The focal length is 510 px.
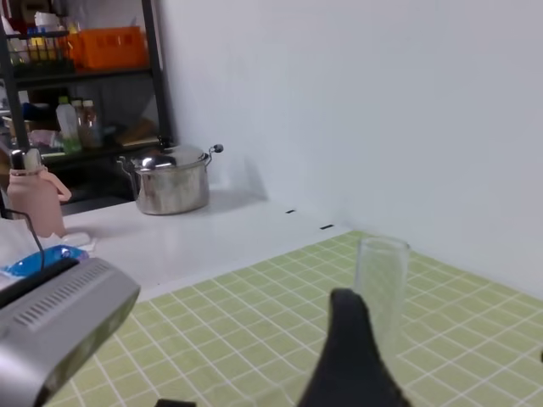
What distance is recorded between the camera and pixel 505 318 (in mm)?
731

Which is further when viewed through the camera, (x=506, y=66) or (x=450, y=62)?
(x=450, y=62)

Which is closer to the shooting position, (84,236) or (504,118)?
(504,118)

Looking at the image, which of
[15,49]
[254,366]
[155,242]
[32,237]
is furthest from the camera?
[15,49]

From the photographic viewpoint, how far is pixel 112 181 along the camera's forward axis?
2131 millimetres

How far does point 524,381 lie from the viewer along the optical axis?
0.598m

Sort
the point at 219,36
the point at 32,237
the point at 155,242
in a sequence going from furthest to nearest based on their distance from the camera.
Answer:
the point at 219,36 > the point at 155,242 > the point at 32,237

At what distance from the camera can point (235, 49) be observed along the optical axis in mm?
1402

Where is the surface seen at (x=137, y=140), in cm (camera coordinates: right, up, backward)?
(-50.2, 31.3, -208.1)

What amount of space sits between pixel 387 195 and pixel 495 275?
0.846ft

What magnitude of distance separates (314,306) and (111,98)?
1.634 m

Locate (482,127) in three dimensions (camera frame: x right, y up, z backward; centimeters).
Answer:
(33.6, 13.9, -79.7)

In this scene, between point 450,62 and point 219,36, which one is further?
point 219,36

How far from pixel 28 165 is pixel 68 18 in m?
1.254

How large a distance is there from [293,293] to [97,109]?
1.509 m

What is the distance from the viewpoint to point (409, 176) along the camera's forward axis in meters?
0.950

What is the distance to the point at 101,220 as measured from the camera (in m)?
1.354

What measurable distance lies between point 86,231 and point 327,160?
607 millimetres

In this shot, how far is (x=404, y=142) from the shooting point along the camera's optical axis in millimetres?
941

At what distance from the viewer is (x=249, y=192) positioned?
150.4 cm

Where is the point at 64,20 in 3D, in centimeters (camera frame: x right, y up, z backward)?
(-78.6, 78.2, -206.1)

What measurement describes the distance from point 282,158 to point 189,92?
55.8 cm

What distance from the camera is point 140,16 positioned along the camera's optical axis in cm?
183.3
